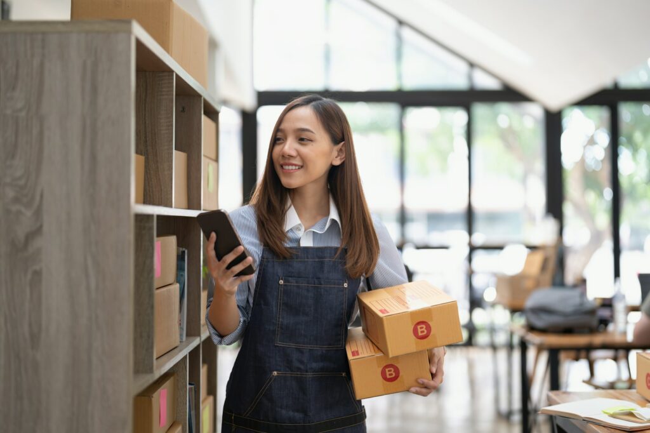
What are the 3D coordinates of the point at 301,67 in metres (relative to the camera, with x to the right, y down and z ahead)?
(-0.29, -1.83, 7.95)

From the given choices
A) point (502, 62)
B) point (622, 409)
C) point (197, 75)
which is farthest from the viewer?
point (502, 62)

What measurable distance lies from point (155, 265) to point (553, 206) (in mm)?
7145

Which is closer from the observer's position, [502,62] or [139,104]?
[139,104]

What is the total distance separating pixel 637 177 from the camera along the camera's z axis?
781cm

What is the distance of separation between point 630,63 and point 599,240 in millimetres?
2536

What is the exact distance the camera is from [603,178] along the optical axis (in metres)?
7.80

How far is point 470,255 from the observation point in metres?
7.75

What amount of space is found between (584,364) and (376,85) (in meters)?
3.96

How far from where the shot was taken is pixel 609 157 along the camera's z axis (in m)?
7.80

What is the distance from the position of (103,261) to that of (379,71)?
7046 millimetres

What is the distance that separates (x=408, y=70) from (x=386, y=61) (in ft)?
0.96

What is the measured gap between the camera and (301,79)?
26.0 ft

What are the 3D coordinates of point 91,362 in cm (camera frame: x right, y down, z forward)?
(-45, 28, 125)

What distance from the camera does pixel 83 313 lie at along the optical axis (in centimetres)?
125

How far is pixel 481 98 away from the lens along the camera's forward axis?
25.7 feet

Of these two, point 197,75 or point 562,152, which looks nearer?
point 197,75

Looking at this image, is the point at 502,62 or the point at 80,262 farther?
the point at 502,62

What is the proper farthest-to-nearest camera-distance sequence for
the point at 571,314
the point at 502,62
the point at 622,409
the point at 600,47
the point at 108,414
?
the point at 502,62, the point at 600,47, the point at 571,314, the point at 622,409, the point at 108,414

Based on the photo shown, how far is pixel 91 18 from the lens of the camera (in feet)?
5.47

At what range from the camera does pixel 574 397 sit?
1.87 meters

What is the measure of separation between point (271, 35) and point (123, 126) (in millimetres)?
7169

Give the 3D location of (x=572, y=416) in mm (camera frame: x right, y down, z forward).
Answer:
(610, 492, 1590)
